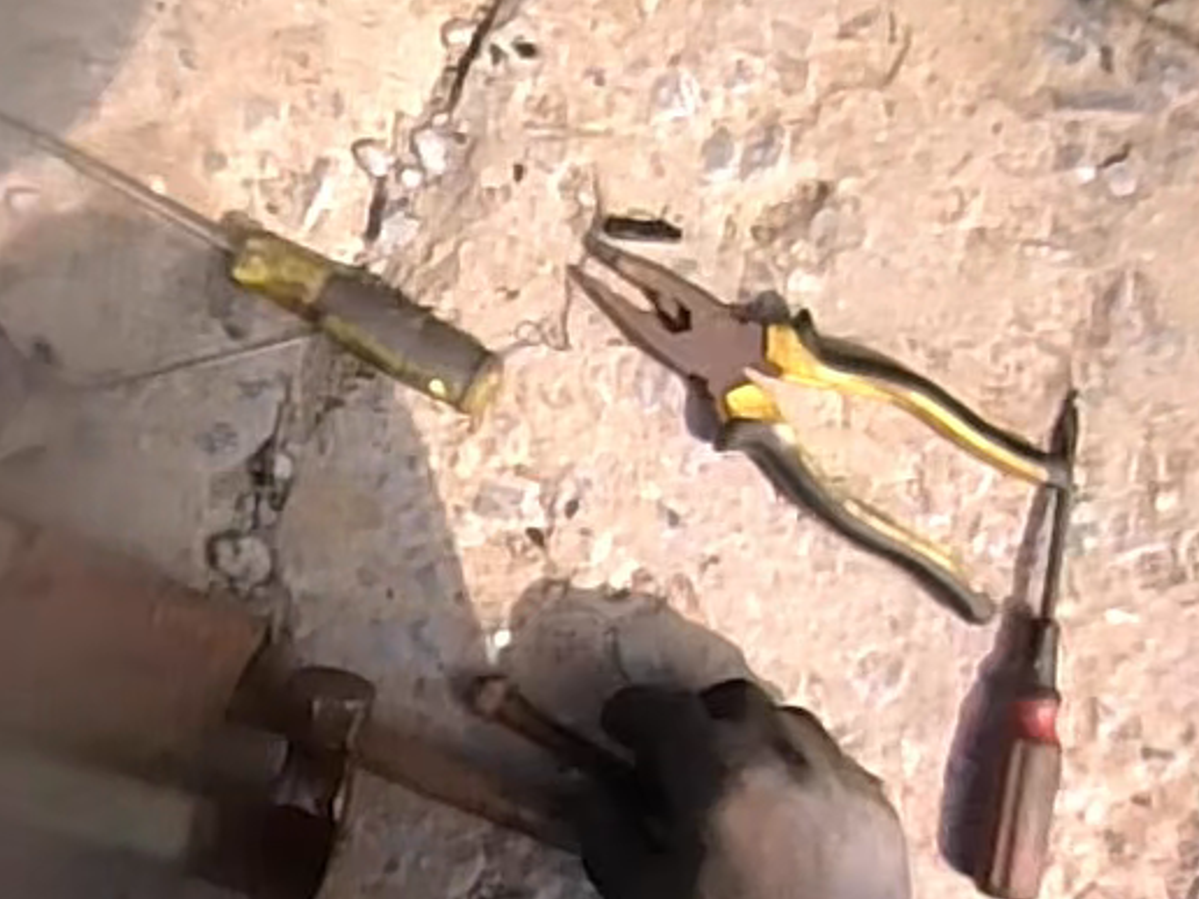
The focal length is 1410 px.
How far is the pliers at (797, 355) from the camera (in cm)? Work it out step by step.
Edges: (612, 214), (1045, 501)
Actual size parallel to the image plane ≈ 19.9 cm
Apparent size = √((1045 − 612)² + (501 − 214)²) = 519 px
Depth = focal length × actual size ÷ apparent size = 1410 × 19.9 ÷ 519 = 54.1 cm
